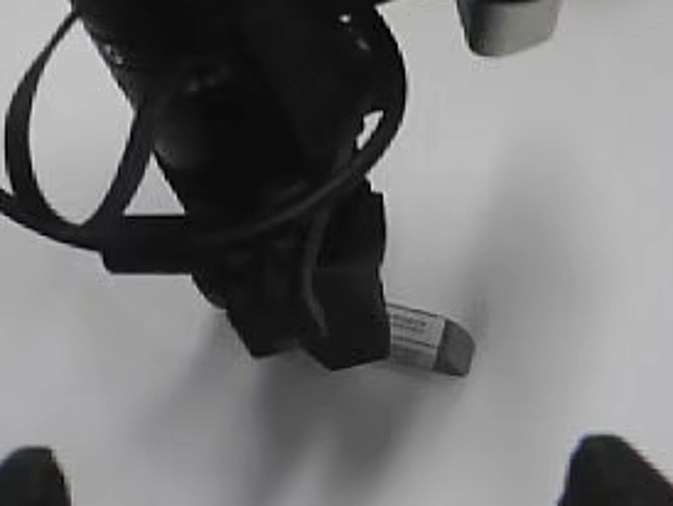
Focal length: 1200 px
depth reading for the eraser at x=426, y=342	38.3cm.
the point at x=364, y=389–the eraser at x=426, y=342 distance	2.5cm.
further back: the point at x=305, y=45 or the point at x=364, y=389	The point at x=364, y=389.
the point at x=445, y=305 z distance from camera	40.3cm.
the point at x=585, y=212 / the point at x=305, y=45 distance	18.9cm.
